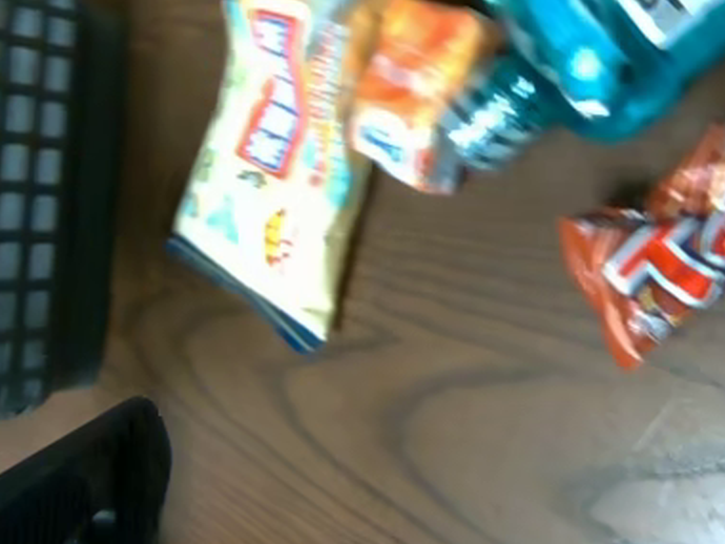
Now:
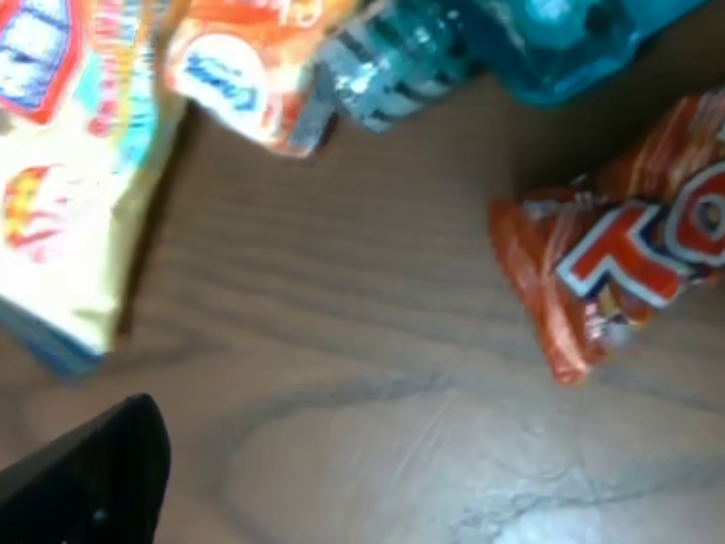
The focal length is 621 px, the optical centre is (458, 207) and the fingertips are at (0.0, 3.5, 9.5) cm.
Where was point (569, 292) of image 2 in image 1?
[616, 292]
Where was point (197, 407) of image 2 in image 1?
[383, 384]
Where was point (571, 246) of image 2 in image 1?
[611, 254]
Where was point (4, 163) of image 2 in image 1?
[264, 208]
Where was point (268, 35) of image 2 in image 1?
[405, 107]
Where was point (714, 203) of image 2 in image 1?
out of view
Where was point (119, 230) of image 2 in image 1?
[329, 251]
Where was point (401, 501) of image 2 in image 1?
[521, 465]
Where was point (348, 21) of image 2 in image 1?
[456, 92]
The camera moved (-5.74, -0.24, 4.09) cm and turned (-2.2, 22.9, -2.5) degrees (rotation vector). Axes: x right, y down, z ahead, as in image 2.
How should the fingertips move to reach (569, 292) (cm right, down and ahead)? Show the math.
In image 1: (616, 292)
Lens distortion: small
With the camera's turn undone = (616, 292) rotated by (2.2, -22.9, 2.5) degrees = (360, 267)
Parallax in x = 360 − 569 = -209 px
Pixels from centre = 360 − 458 = -98 px
Depth = (focal length × move right − pixels from centre × move ahead) / parallax = (621 × (-5.74) − (-98) × 4.09) / (-209) = (-3564.54 − (-400.82)) / (-209) = -3163.72 / (-209) = 15.1 cm
Right of the camera = (x − centre x) × depth / focal length = (569 − 458) × 15.1 / 621 = 2.7 cm
Down from the camera = (y − centre y) × depth / focal length = (292 − 207) × 15.1 / 621 = 2.1 cm
From the fingertips = (right, down, depth) − fingertips = (2.7, 2.1, 15.1) − (0.0, 3.5, 9.5) = (2.7, -1.4, 5.6) cm
Between the fingers? no
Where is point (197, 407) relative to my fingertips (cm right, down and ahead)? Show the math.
In image 1: (383, 384)
Lens distortion: small
With the camera's turn undone = (383, 384) rotated by (2.2, -22.9, 2.5) degrees = (96, 372)
Parallax in x = 96 − 197 = -101 px
Pixels from centre = 96 − 458 = -362 px
Depth = (focal length × move right − pixels from centre × move ahead) / parallax = (621 × (-5.74) − (-362) × 4.09) / (-101) = (-3564.54 − (-1480.58)) / (-101) = -2083.96 / (-101) = 20.6 cm
Right of the camera = (x − centre x) × depth / focal length = (197 − 458) × 20.6 / 621 = -8.7 cm
Down from the camera = (y − centre y) × depth / focal length = (407 − 207) × 20.6 / 621 = 6.6 cm
From the fingertips = (right, down, depth) − fingertips = (-8.7, 6.6, 20.6) − (0.0, 3.5, 9.5) = (-8.7, 3.1, 11.1) cm
Between the fingers? no
